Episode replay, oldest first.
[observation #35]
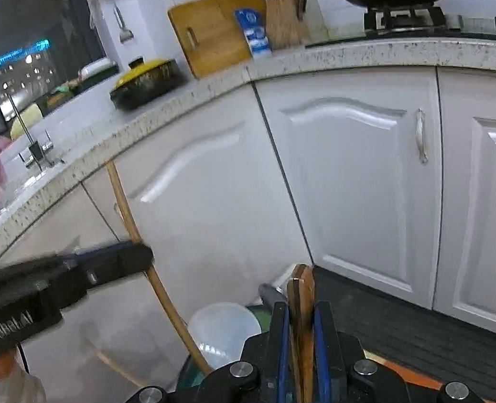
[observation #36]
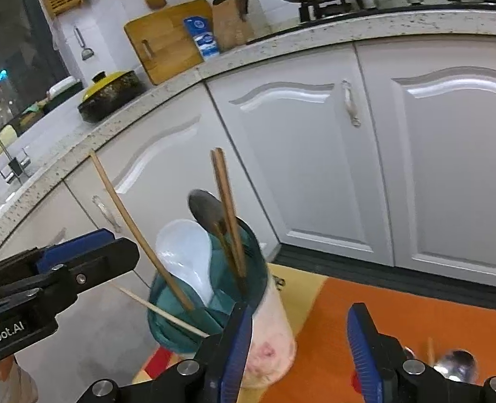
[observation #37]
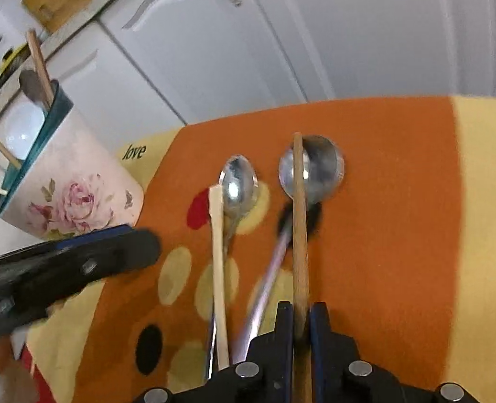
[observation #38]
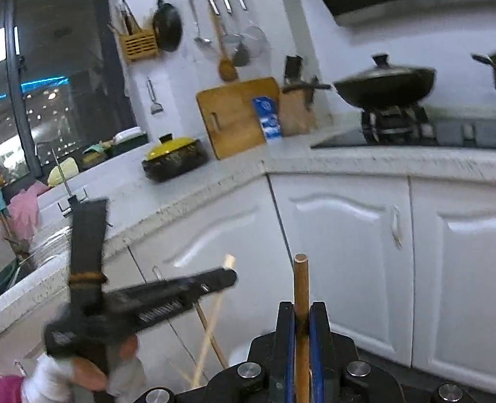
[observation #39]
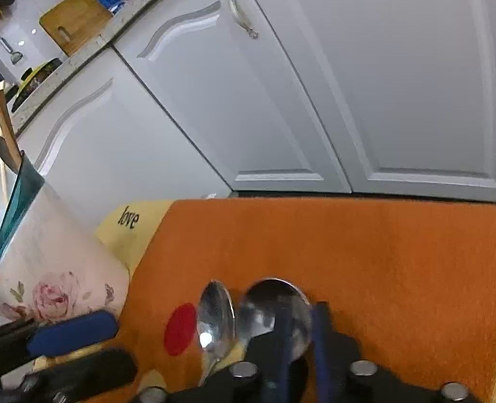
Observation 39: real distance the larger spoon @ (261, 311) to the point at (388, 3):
44.9cm.
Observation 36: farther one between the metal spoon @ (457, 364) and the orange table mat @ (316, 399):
The orange table mat.
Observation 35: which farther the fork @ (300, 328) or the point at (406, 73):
The point at (406, 73).
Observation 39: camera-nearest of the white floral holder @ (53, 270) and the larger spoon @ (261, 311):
The larger spoon.
